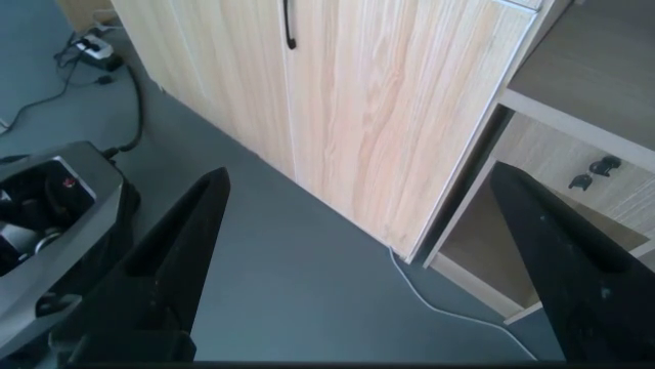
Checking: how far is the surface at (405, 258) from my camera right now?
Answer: Approx. 101.9 centimetres
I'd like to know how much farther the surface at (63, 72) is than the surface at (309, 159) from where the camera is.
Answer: Approx. 44.5 centimetres
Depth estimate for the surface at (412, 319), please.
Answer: Approx. 98.4 centimetres
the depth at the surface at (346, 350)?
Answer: Approx. 92.4 centimetres
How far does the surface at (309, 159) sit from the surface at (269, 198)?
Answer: Approx. 26.7 centimetres
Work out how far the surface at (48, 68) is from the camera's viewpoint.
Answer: Approx. 142.6 centimetres
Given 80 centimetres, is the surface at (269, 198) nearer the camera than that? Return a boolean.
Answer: False
